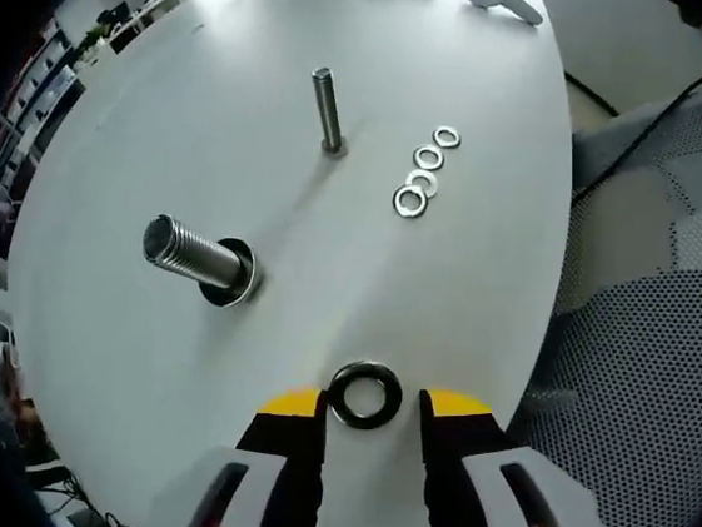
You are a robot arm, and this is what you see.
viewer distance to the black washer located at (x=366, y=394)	12 centimeters
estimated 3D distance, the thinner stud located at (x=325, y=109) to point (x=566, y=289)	18 centimeters
